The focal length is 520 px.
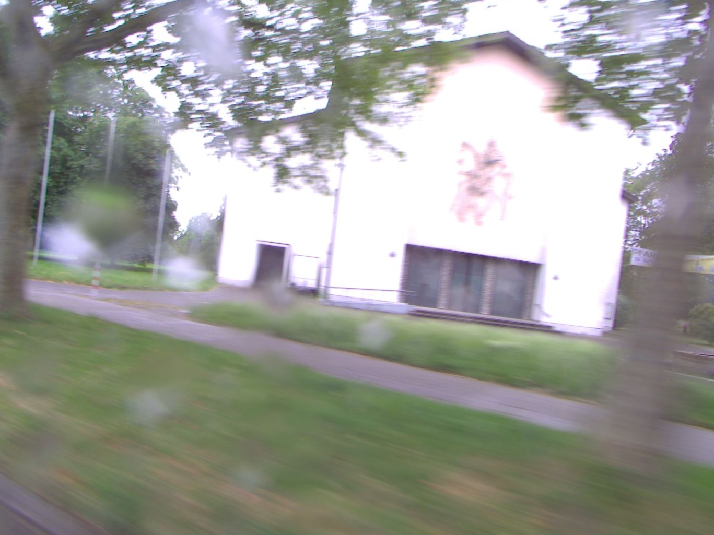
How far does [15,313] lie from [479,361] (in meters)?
8.09

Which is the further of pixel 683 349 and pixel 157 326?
pixel 157 326

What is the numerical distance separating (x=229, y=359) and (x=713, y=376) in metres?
10.2

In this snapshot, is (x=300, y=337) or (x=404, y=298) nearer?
(x=300, y=337)

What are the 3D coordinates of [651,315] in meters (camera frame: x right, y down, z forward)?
(1.99, 0.32, 3.54)

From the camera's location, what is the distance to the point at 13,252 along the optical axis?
8.04 meters

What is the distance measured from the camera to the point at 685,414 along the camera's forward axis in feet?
11.7

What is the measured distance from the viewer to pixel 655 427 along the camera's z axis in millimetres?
3495

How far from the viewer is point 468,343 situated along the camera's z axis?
11.4 meters

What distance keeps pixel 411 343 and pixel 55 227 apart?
30747mm

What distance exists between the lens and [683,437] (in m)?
3.56

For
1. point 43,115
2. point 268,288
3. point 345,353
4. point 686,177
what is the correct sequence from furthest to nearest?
point 268,288, point 345,353, point 43,115, point 686,177

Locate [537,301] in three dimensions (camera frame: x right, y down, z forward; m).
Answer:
(10.14, 1.89, 29.34)

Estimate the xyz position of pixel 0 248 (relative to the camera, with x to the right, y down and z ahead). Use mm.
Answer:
(-5620, -288, 7989)

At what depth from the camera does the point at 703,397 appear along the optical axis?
8428 millimetres

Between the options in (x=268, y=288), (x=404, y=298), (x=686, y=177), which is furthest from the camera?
(x=268, y=288)

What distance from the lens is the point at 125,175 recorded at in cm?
3131

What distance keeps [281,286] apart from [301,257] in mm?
2503

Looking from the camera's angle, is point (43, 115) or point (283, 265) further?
point (283, 265)

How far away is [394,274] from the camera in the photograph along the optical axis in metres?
27.1

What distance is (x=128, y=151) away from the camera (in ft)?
103

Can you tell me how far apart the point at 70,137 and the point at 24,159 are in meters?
33.0

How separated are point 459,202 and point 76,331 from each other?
22849 mm
